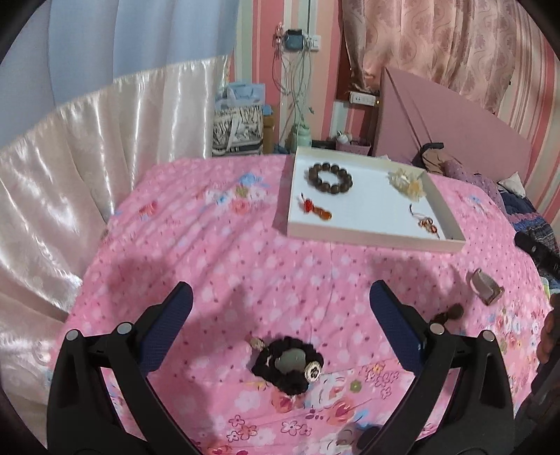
Guess how far the white tray located at 371,242 is from the lens. Give it in mm. A rough figure will do.
302 millimetres

Find the depth of the black scrunchie located at 289,364. Give it in mm. A rough figure will do.
176 millimetres

Estimate how far from the lens the pink bedspread located at 217,252 is. Give it in mm. A rough figure will do.
285 millimetres

I'd like the distance from the camera to point 263,135. Give it in mm. A rough figure will do.
815 millimetres

